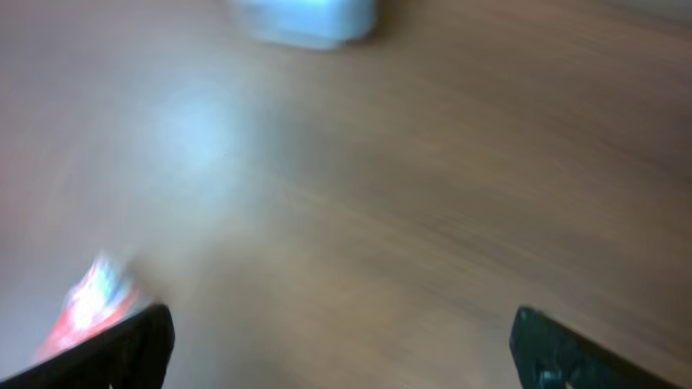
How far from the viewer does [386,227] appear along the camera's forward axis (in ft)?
0.979

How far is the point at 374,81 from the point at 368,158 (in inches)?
2.79

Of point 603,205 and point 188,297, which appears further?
point 188,297

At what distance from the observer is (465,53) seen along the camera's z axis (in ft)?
1.013

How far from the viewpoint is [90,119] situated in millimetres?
349

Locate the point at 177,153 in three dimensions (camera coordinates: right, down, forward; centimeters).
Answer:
(-15.6, -3.8, 33.2)

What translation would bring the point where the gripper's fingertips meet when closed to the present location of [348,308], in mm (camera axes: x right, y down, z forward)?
(5, 62, 199)

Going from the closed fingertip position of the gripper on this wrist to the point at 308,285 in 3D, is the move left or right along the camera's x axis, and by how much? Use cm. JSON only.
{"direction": "left", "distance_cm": 2.9}

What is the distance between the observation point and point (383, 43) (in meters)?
0.319

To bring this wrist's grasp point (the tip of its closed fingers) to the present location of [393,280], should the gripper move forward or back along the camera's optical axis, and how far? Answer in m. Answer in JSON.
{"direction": "forward", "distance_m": 0.198}

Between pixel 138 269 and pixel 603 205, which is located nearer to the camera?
pixel 603 205

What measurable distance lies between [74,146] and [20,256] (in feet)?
0.390

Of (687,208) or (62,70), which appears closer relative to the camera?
(687,208)

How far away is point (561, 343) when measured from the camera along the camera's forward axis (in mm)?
73

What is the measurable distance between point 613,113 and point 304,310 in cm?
30.6

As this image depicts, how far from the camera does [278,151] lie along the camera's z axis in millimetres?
319

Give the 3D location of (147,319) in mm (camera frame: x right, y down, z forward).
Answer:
(-47, 30, 83)

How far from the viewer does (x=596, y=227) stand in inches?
10.93

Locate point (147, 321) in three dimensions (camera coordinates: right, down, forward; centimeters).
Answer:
(-4.7, 3.1, 8.3)

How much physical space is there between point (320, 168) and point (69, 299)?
0.868 ft

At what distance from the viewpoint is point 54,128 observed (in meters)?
0.353

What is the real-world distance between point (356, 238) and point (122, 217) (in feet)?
0.732

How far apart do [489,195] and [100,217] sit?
35.8cm

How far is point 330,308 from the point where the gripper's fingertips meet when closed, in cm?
21.1

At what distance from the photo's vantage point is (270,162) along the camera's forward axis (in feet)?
1.046
